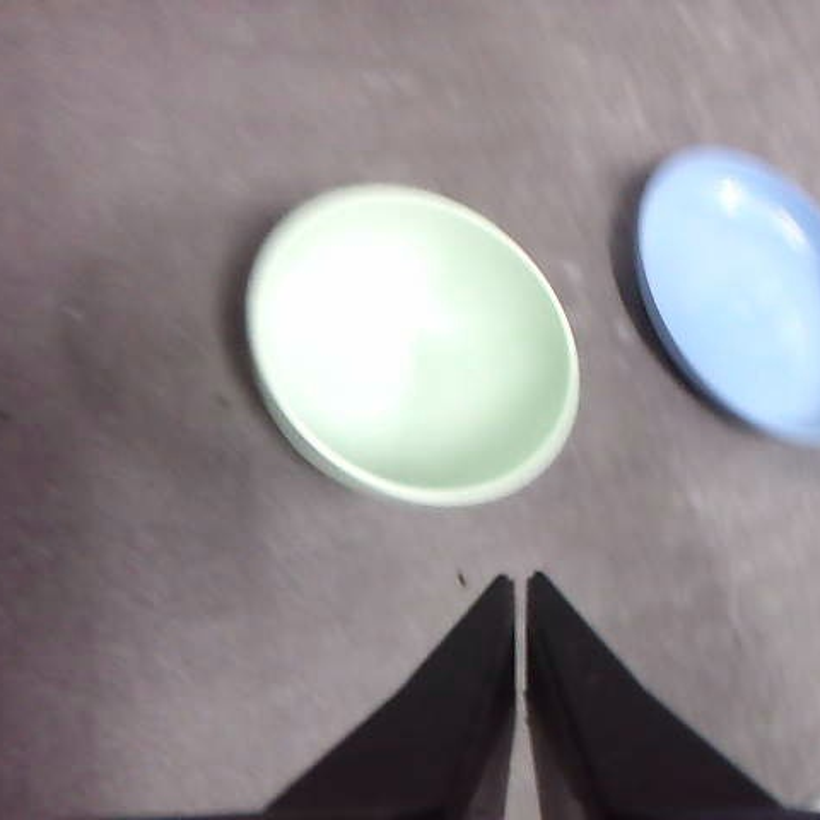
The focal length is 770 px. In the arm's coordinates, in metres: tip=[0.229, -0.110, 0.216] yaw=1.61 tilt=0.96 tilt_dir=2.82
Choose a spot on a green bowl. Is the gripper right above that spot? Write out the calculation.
Green bowl: pixel (415, 354)
Where the gripper would land: (277, 739)
Error right in the picture ≈ 0.033 m
Error up in the picture ≈ 0.162 m
Picture right, in the arm's axes = (cos(yaw), sin(yaw)) = (cos(1.61), sin(1.61)) = (-0.039, 0.999)
Picture up, in the arm's axes = (-sin(yaw), cos(yaw)) = (-0.999, -0.039)
Move = error right × picture right + error up × picture up = 0.033 × (-0.039, 0.999) + 0.162 × (-0.999, -0.039) = (-0.163, 0.027) m
Goal = tip + move = (0.229, -0.110) + (-0.163, 0.027) = (0.066, -0.083) m
Distance to move = √((-0.163)² + 0.027²) = 0.165 m
Lined up (within 0.02 m)? 0.165 ≥ 0.02, so no
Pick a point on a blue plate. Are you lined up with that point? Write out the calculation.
Blue plate: pixel (757, 294)
Where the gripper would land: (277, 739)
Error right in the picture ≈ 0.261 m
Error up in the picture ≈ 0.279 m
Picture right, in the arm's axes = (cos(yaw), sin(yaw)) = (cos(1.61), sin(1.61)) = (-0.039, 0.999)
Picture up, in the arm's axes = (-sin(yaw), cos(yaw)) = (-0.999, -0.039)
Move = error right × picture right + error up × picture up = 0.261 × (-0.039, 0.999) + 0.279 × (-0.999, -0.039) = (-0.289, 0.250) m
Goal = tip + move = (0.229, -0.110) + (-0.289, 0.250) = (-0.060, 0.140) m
Distance to move = √((-0.289)² + 0.250²) = 0.382 m
Lined up (within 0.02 m)? 0.382 ≥ 0.02, so no
